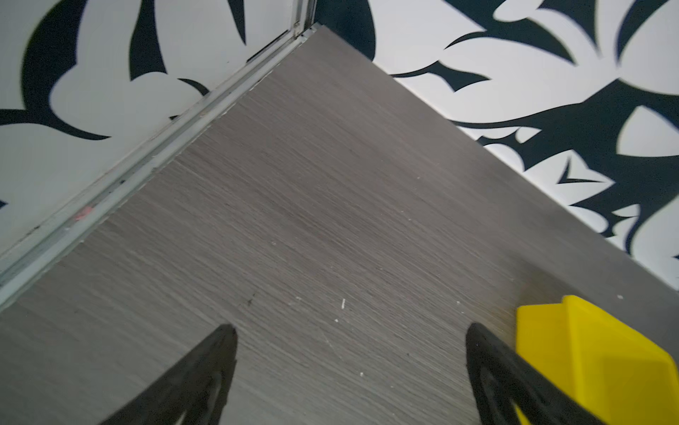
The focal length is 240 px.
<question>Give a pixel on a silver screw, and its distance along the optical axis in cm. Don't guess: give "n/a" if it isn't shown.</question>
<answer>n/a</answer>
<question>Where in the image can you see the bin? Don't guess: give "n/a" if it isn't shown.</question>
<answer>x=595, y=352</answer>
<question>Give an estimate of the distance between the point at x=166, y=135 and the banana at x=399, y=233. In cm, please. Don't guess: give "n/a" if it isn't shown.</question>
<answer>n/a</answer>
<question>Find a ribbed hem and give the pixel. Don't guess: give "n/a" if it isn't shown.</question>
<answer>n/a</answer>
